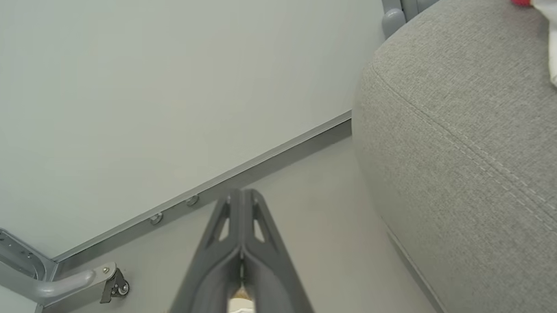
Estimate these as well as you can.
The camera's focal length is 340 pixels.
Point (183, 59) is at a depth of 58.6 centimeters.
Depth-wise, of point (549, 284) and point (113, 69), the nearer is point (549, 284).
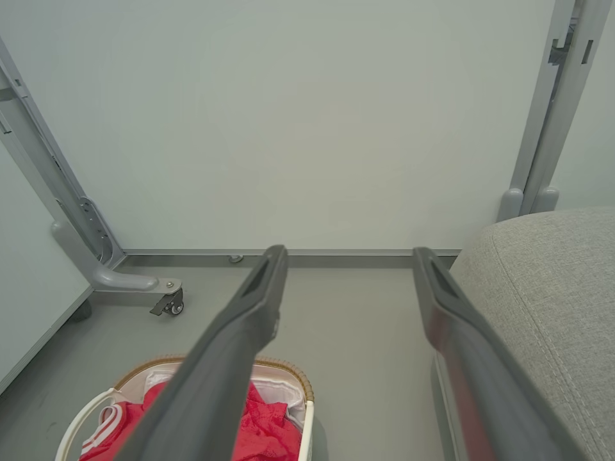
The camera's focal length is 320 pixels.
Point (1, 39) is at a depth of 58.6 centimeters.
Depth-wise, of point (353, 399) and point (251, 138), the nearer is point (353, 399).
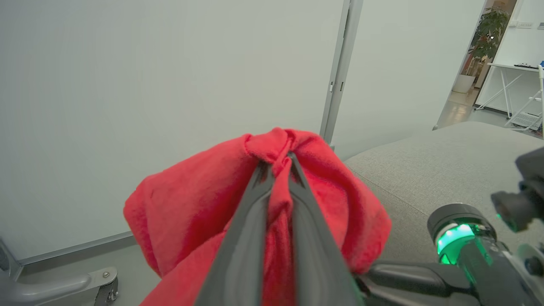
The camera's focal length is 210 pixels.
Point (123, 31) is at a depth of 40.2 centimeters.
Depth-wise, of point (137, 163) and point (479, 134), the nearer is point (137, 163).
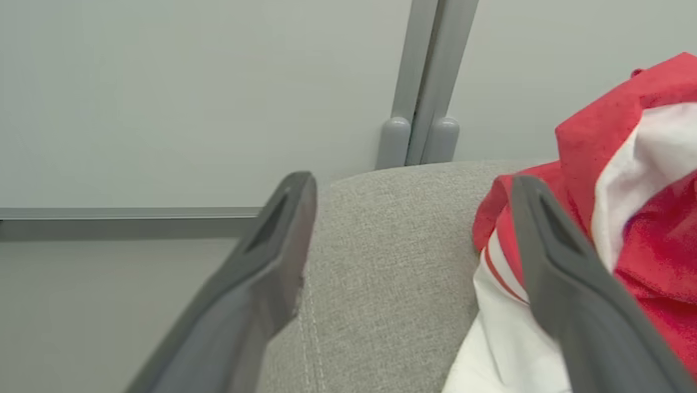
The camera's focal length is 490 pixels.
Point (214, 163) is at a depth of 65.0 centimeters.
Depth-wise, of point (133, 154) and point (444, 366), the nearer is point (444, 366).
